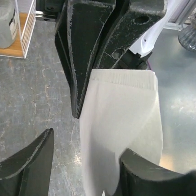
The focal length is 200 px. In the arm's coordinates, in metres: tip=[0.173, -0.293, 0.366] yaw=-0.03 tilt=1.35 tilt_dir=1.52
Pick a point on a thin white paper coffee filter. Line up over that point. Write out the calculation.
Thin white paper coffee filter: at (121, 112)
Where the gripper would land: (66, 183)
Error right in the image ≈ 0.022 m
Error up in the image ≈ -0.004 m
Image right, in the arm's axes = (cos(yaw), sin(yaw)) = (cos(-0.03), sin(-0.03)) = (1.000, -0.030)
Image up, in the arm's axes = (-sin(yaw), cos(yaw)) = (0.030, 1.000)
Move = error right * image right + error up * image up = 0.022 * (1.000, -0.030) + (-0.004) * (0.030, 1.000) = (0.022, -0.005) m
Target = tip + move = (0.173, -0.293) + (0.022, -0.005) = (0.195, -0.298) m
Distance to move = sqrt(0.022^2 + (-0.005)^2) = 0.023 m
Lined up already (within 0.02 m)? 0.023 >= 0.02, so no
